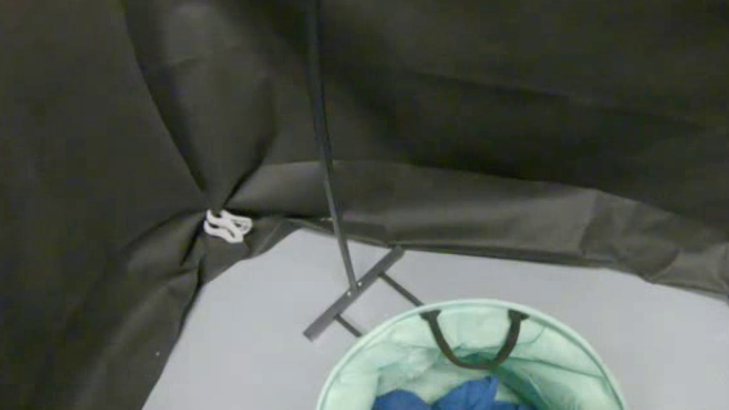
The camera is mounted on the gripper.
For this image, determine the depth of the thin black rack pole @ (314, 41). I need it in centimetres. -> 43.5cm.
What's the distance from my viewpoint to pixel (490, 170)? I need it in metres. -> 0.783m.
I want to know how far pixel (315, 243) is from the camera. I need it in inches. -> 45.8in.
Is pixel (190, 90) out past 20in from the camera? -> Yes.
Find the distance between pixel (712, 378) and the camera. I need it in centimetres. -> 68.8cm.
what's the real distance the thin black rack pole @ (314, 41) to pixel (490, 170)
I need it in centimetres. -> 48.6cm.
